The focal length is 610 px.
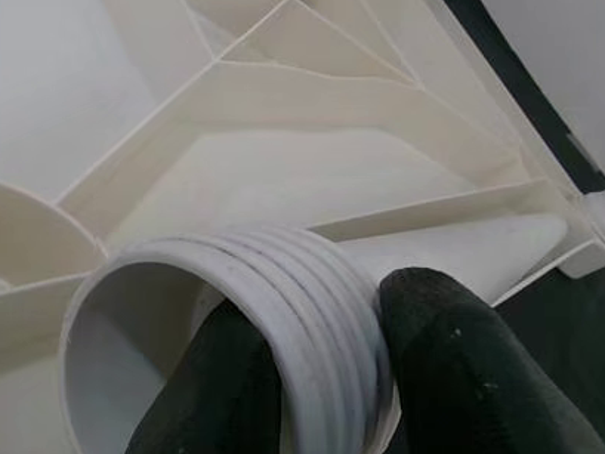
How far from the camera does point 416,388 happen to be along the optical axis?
0.07m

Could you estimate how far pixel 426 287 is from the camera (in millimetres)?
86

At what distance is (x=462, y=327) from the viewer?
0.07 meters

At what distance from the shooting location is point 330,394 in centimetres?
7.7

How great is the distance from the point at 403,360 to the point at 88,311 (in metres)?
0.05

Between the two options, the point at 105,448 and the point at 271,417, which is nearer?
the point at 271,417

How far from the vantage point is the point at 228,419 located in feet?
0.21

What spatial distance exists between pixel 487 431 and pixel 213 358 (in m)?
0.03

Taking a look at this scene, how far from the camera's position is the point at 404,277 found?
92 mm

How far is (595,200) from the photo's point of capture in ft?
1.33

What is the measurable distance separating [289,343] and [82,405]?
0.05m

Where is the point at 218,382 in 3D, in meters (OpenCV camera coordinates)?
(-0.009, 0.017, 0.066)

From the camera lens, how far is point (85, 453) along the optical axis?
9.9cm

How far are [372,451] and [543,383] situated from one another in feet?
0.10

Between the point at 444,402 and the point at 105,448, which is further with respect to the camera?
the point at 105,448

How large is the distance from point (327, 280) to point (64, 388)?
0.158 ft

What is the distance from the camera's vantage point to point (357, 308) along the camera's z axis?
0.09 meters

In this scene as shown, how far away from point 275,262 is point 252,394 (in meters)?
0.02

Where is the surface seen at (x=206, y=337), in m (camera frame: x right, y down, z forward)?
(-0.012, 0.014, 0.073)

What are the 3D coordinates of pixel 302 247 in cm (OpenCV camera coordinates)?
(0.0, 0.3, 9.3)
